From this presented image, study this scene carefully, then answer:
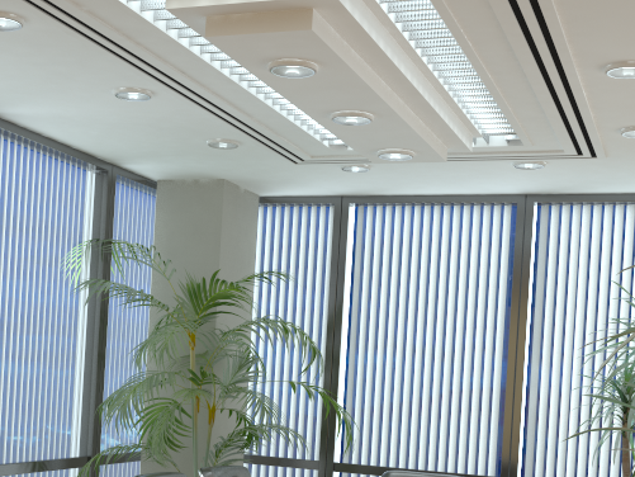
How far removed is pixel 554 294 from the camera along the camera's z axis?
9.18 m

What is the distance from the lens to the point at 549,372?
9.10 metres

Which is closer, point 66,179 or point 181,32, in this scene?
point 181,32

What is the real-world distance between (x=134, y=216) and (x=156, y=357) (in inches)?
47.3

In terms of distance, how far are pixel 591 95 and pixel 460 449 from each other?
154 inches

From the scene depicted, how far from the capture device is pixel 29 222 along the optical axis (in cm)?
780

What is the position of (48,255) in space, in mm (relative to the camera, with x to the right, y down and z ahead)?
(-1951, 116, 8039)

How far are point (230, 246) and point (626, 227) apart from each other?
10.2 feet

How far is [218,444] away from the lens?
29.6 ft

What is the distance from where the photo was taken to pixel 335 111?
5902 mm

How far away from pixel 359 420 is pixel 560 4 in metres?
5.32

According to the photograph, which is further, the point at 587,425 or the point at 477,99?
the point at 587,425

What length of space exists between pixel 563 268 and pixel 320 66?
459 centimetres

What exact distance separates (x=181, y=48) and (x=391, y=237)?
4.42m

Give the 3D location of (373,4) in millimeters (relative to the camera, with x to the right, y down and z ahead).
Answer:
(222, -957, 4835)

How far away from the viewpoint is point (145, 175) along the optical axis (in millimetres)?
9113

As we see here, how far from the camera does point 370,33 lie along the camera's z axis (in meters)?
4.93

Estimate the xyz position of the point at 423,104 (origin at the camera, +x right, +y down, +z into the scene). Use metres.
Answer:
(0.55, -0.69, 6.05)

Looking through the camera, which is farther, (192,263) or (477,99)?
(192,263)

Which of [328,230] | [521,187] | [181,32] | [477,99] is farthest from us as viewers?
[328,230]

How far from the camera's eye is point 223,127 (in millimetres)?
7238

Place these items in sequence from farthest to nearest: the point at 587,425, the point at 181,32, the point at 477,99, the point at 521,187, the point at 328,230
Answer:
the point at 328,230, the point at 521,187, the point at 587,425, the point at 477,99, the point at 181,32

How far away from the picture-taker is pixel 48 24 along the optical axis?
17.2 feet
